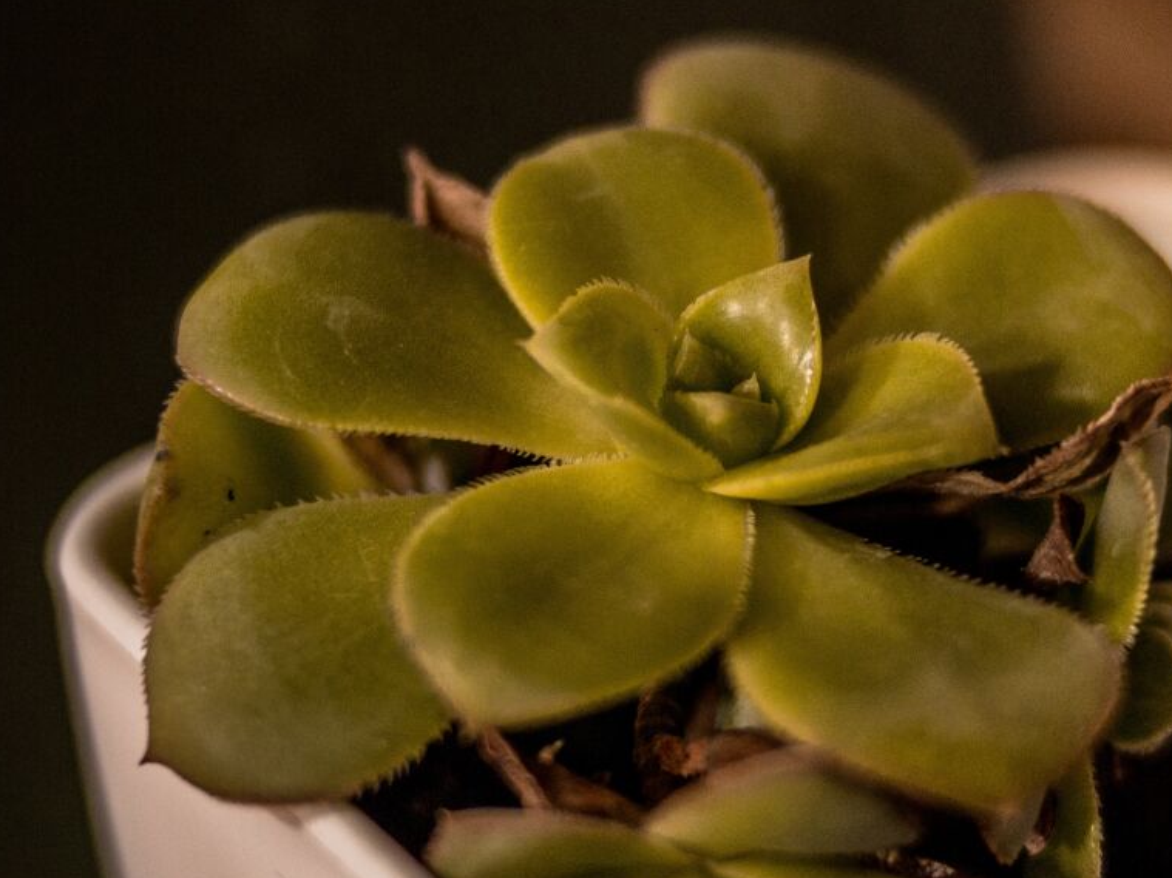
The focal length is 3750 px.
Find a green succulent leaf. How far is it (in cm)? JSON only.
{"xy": [374, 337], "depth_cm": 21.7}
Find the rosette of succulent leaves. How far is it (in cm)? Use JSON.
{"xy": [695, 531], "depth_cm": 20.9}
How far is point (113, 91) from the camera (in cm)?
29.0
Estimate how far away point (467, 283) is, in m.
0.224
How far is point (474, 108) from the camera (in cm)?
30.8
